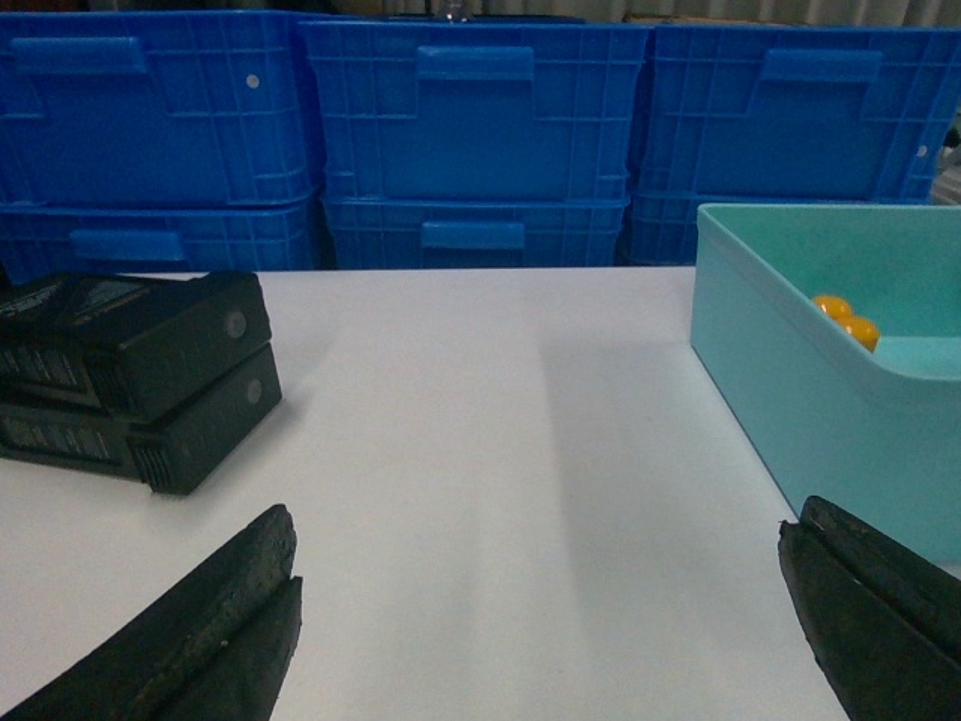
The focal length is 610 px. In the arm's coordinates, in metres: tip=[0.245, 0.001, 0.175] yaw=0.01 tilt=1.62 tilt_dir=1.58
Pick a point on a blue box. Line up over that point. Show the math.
Blue box: at (811, 374)
Where the gripper would land: below the image
Gap right in the image: about 0.129 m
Gap up in the image: about 0.156 m
Image right, in the arm's axes = (cos(yaw), sin(yaw)) = (cos(0.01), sin(0.01)) = (1.000, 0.010)
Image up, in the arm's axes = (-sin(yaw), cos(yaw)) = (-0.010, 1.000)
Move = gap right * image right + gap up * image up = 0.129 * (1.000, 0.010) + 0.156 * (-0.010, 1.000) = (0.127, 0.157) m
Target = tip + move = (0.245, 0.001) + (0.127, 0.157) = (0.372, 0.158) m
Distance to move = sqrt(0.127^2 + 0.157^2) = 0.202 m
Lined up before the move (within 0.02 m)? 0.202 >= 0.02, so no
